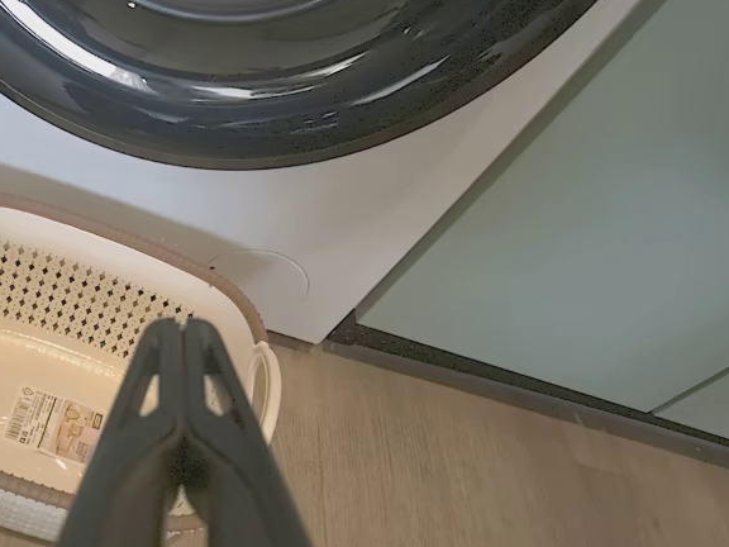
Roughly how much farther back than pixel (9, 267) is pixel (572, 366)?
0.286 meters.
Which is the far one, pixel (628, 129) or pixel (28, 65)?
Pixel (628, 129).
In this picture, how far from the camera is pixel (76, 270)?
0.516 meters.
Report the point-to-point distance between pixel (9, 267) and pixel (76, 270).
0.062 meters.
Please compute the straight-line distance between pixel (572, 366) and pixel (460, 36).
0.486 meters.
